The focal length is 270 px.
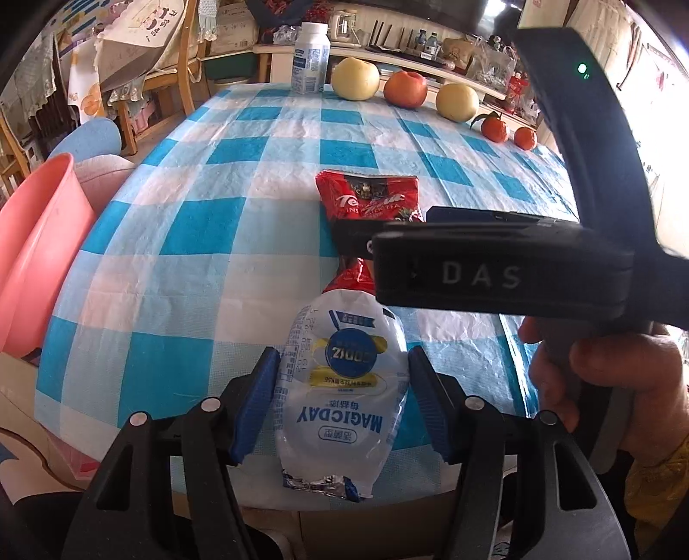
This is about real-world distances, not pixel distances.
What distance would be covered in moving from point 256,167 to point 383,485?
25.0 centimetres

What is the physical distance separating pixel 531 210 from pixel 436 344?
0.244 meters

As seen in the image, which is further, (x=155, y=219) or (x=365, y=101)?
(x=365, y=101)

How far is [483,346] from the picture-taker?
146 mm

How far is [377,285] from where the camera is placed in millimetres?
73

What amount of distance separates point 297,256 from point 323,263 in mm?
17

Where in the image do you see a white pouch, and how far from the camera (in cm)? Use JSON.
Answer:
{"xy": [340, 401], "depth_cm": 9.8}

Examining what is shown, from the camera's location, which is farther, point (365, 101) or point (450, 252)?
point (365, 101)

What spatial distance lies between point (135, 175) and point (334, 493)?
0.965 feet

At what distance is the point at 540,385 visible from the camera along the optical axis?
98 mm

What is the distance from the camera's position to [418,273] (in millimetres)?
67

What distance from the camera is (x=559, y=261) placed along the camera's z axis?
5.1 centimetres

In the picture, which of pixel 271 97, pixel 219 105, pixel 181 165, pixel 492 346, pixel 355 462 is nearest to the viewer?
pixel 355 462

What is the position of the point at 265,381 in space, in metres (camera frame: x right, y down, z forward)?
(-0.032, 0.037, 0.095)

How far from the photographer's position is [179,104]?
1222 millimetres

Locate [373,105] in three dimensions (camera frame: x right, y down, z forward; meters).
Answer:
(0.043, -0.293, 0.360)

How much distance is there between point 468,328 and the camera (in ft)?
0.496

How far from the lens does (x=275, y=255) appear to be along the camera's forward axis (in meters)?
0.160
